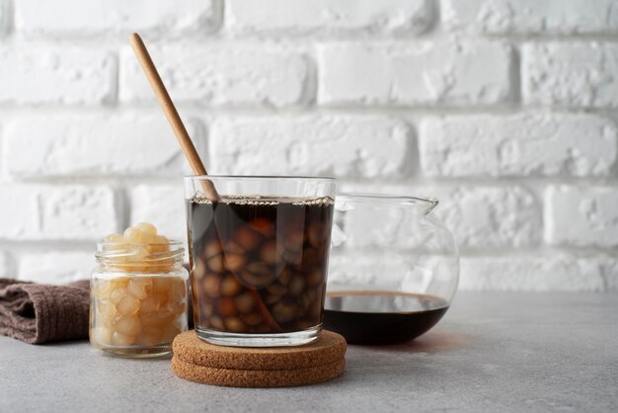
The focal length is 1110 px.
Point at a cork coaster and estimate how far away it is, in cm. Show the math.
Location: (259, 362)
Endpoints: (172, 362), (344, 362)
Apparent size = 344 - 172 = 172 px
True size ≈ 9.6 cm
Depth = focal length · true size / apparent size = 1110 · 9.6 / 172 = 62.0 cm
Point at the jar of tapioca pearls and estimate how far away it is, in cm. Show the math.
Location: (138, 293)
Endpoints: (132, 357), (144, 222)
Apparent size = √((144 - 132)² + (357 - 222)²) = 136 px
True size ≈ 8.4 cm
Depth = focal length · true size / apparent size = 1110 · 8.4 / 136 = 68.6 cm
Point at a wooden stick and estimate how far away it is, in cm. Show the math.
Location: (171, 112)
Endpoints: (131, 35), (214, 199)
Apparent size = √((214 - 131)² + (199 - 35)²) = 184 px
True size ≈ 10.9 cm
Depth = focal length · true size / apparent size = 1110 · 10.9 / 184 = 65.8 cm
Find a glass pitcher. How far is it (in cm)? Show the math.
Location: (389, 269)
Endpoints: (377, 342), (399, 198)
Apparent size = √((399 - 377)² + (342 - 198)²) = 146 px
True size ≈ 9.6 cm
Depth = focal length · true size / apparent size = 1110 · 9.6 / 146 = 73.0 cm
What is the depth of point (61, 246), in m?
1.113
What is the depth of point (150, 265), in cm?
69.2
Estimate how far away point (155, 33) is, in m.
1.100
